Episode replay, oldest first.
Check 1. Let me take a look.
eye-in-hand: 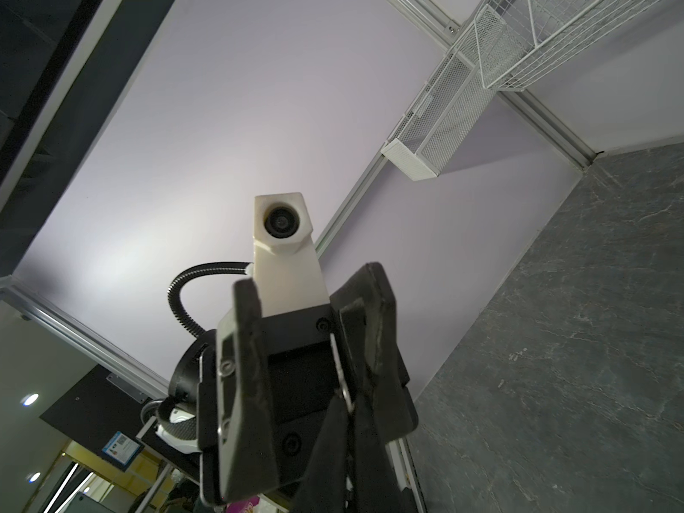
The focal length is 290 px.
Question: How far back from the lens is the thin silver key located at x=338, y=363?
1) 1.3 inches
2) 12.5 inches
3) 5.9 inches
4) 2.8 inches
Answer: 3

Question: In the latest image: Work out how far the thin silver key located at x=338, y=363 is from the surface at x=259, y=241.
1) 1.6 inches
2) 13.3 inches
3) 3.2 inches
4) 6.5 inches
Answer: 3

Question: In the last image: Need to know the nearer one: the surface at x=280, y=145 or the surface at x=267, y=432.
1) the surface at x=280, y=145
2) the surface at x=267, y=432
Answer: 2

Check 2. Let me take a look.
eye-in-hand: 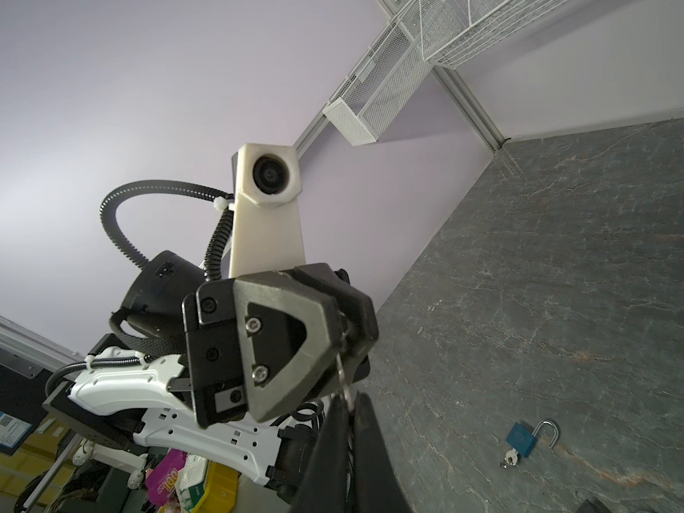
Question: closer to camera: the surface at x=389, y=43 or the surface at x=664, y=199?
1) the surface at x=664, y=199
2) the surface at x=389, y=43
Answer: 1

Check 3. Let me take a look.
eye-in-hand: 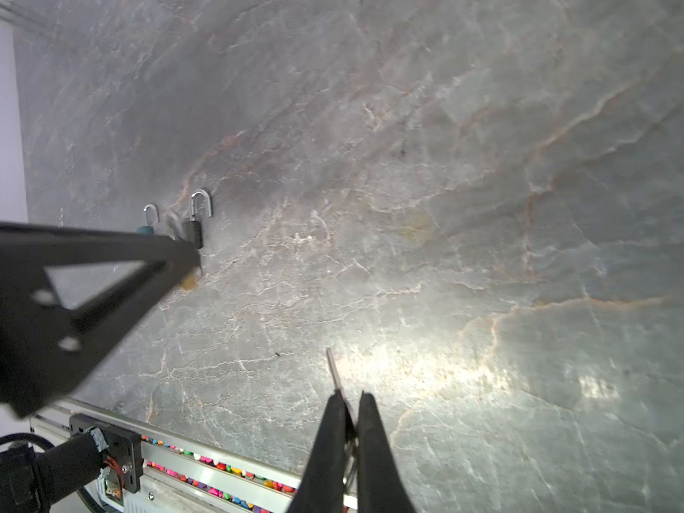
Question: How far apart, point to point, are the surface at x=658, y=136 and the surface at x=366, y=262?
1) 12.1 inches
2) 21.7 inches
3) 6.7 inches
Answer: 3

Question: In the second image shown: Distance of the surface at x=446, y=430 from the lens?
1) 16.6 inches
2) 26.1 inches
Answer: 1

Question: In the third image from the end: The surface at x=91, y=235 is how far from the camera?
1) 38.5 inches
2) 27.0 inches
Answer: 2

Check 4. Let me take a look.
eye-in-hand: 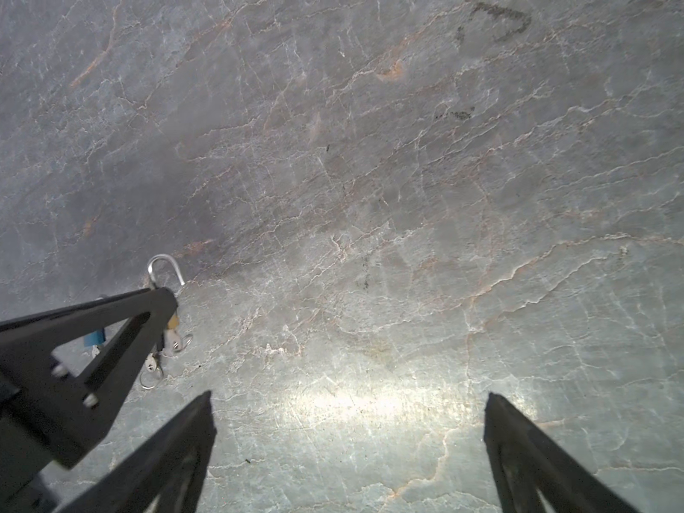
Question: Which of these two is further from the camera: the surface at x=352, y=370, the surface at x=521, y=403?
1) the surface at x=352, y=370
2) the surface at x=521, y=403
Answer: 1

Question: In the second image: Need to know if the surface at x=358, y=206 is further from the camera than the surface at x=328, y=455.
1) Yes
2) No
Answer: 1

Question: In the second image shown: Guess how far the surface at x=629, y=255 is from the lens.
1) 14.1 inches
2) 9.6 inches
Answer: 1

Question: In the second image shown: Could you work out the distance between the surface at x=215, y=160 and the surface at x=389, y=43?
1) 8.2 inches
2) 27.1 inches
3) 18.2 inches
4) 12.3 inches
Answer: 3

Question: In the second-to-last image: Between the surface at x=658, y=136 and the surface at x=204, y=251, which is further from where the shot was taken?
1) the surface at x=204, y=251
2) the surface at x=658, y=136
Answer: 1

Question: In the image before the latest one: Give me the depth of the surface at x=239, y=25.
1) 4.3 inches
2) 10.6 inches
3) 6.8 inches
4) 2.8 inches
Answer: 2

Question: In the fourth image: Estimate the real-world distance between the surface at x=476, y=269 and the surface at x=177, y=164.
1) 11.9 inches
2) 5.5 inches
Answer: 1

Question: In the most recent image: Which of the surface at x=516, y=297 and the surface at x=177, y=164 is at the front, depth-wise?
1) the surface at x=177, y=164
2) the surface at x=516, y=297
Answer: 2

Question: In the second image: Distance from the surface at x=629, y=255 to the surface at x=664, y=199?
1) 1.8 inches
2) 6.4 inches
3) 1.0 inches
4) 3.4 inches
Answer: 4

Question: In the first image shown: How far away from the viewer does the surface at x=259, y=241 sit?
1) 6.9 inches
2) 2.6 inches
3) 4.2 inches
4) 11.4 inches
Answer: 1

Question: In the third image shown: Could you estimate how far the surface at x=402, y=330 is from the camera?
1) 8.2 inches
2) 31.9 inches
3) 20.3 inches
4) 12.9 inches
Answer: 1

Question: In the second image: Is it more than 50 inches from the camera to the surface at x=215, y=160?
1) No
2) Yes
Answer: 1

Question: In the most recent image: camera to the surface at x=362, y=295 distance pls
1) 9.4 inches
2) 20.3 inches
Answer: 1

